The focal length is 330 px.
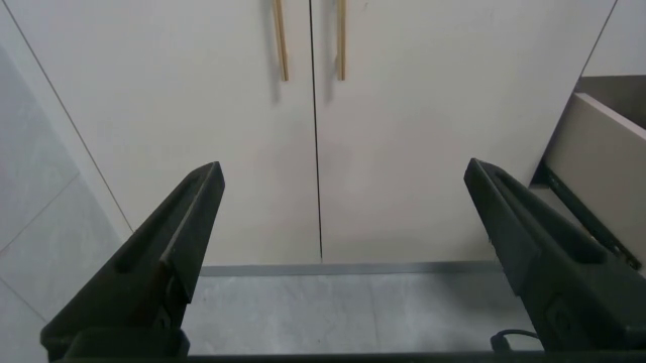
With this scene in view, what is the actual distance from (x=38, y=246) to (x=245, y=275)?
45.7cm

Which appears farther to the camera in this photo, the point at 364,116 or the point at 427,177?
the point at 427,177

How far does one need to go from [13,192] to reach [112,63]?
0.24m

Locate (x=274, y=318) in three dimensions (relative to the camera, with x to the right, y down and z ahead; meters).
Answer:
(-0.111, 0.312, 0.785)

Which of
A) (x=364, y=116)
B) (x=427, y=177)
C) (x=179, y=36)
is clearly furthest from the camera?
(x=427, y=177)

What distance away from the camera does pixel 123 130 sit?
1.788ft

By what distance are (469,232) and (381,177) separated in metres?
0.26

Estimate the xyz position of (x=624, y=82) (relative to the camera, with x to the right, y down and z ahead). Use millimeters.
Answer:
(469, -165, 490)

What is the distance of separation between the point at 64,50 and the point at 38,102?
0.365 feet

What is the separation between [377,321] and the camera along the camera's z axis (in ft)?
2.53

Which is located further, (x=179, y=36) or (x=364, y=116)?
(x=364, y=116)

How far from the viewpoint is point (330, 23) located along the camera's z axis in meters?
0.44

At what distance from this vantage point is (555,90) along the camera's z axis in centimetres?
49.7

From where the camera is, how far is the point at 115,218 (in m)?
0.67

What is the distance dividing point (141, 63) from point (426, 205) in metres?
0.55

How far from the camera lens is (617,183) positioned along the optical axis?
17.21 inches

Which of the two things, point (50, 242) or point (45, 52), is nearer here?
point (45, 52)

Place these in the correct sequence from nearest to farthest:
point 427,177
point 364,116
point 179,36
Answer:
point 179,36, point 364,116, point 427,177

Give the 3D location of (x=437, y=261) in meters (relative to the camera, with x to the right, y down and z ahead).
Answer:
(0.275, 0.172, 0.764)

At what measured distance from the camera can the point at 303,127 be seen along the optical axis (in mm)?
544

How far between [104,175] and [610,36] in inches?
33.31

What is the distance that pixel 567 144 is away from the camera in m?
0.53

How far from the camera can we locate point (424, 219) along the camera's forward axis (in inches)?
26.64
